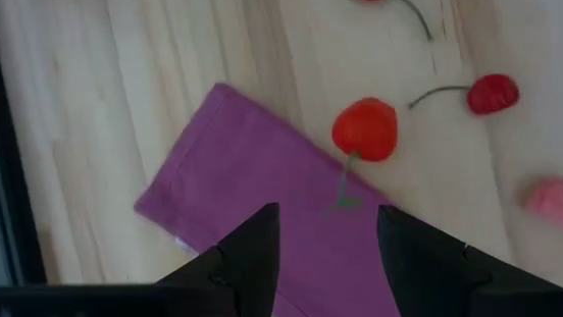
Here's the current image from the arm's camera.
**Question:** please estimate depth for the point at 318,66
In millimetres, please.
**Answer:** about 232 mm

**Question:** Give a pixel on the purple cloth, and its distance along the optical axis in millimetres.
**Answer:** 244,169, 241 mm

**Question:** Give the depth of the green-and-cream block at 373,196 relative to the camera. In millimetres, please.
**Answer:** not visible

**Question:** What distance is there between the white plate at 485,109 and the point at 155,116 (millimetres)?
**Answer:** not visible

